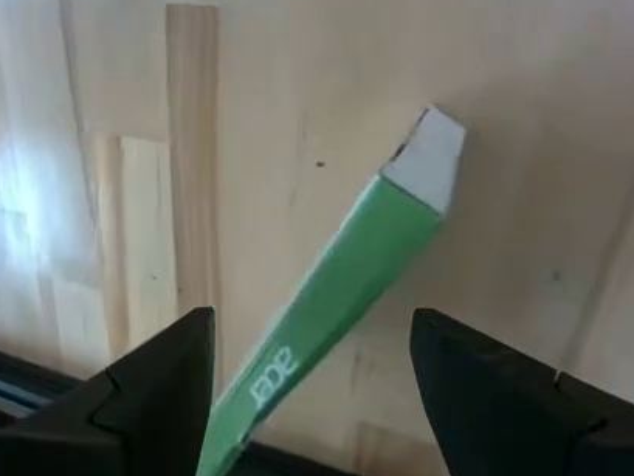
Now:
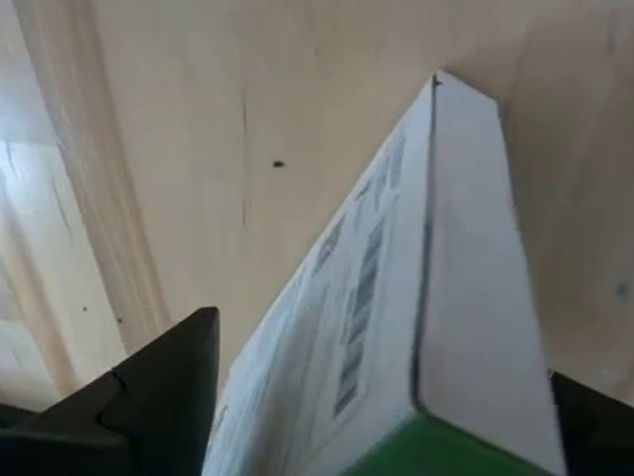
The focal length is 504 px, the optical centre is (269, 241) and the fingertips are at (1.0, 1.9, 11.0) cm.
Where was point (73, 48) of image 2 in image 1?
[198, 75]
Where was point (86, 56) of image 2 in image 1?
[205, 81]
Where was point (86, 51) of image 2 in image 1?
[205, 78]
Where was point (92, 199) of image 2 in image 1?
[183, 185]
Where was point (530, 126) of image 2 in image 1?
[486, 148]
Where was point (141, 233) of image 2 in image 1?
[214, 214]
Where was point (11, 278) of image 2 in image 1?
[103, 249]
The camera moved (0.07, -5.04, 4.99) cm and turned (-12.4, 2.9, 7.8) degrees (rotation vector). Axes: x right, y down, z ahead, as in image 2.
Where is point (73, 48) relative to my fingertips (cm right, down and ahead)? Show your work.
Match in image 1: (198, 75)
Lens distortion: small
Corrected for the turn = (198, 75) rotated by (12.4, -2.9, -7.8) degrees = (131, -45)
Shift in y = -45 − 48 = -93 px
Pixels from centre = -45 − 241 = -286 px
Depth = (focal length × move down − pixels from centre × move ahead) / shift = (504 × (-5.04) − (-286) × 4.99) / (-93) = (-2540.16 − (-1427.14)) / (-93) = -1113.02 / (-93) = 12.0 cm
Right of the camera = (x − centre x) × depth / focal length = (73 − 269) × 12.0 / 504 = -4.7 cm
Down from the camera = (y − centre y) × depth / focal length = (48 − 241) × 12.0 / 504 = -4.6 cm
Offset = (right, down, depth) − fingertips = (-4.7, -4.6, 12.0) − (1.0, 1.9, 11.0) = (-5.7, -6.5, 1.0) cm
Between the fingers? no
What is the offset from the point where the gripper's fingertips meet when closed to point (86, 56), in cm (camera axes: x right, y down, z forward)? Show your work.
Match in image 1: (205, 81)
Lens distortion: small
Corrected for the turn = (205, 81) rotated by (12.4, -2.9, -7.8) degrees = (140, -38)
Shift in y = -38 − 56 = -94 px
Pixels from centre = -38 − 241 = -279 px
Depth = (focal length × move down − pixels from centre × move ahead) / shift = (504 × (-5.04) − (-279) × 4.99) / (-94) = (-2540.16 − (-1392.21)) / (-94) = -1147.95 / (-94) = 12.2 cm
Right of the camera = (x − centre x) × depth / focal length = (86 − 269) × 12.2 / 504 = -4.4 cm
Down from the camera = (y − centre y) × depth / focal length = (56 − 241) × 12.2 / 504 = -4.5 cm
Offset = (right, down, depth) − fingertips = (-4.4, -4.5, 12.2) − (1.0, 1.9, 11.0) = (-5.4, -6.4, 1.2) cm
Between the fingers? no
